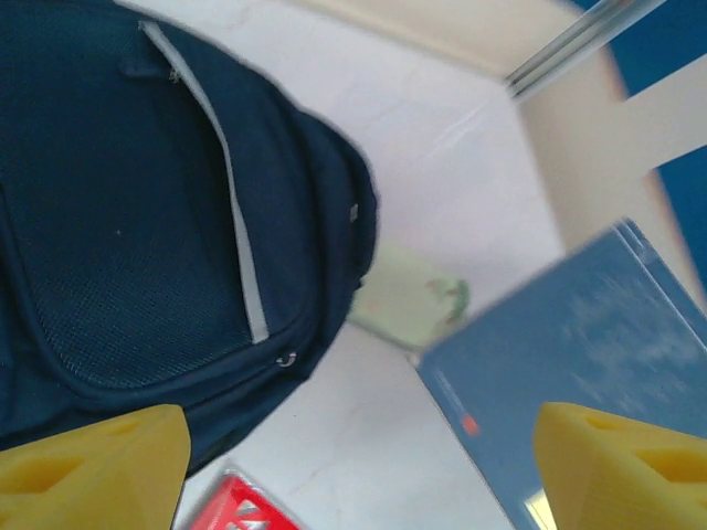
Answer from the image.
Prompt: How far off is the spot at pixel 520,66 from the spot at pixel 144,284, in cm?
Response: 72.0

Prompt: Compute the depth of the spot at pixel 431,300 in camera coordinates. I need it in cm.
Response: 43.5

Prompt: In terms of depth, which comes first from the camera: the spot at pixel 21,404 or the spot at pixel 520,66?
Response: spot at pixel 21,404

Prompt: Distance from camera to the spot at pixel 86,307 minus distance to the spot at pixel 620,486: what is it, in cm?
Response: 14.0

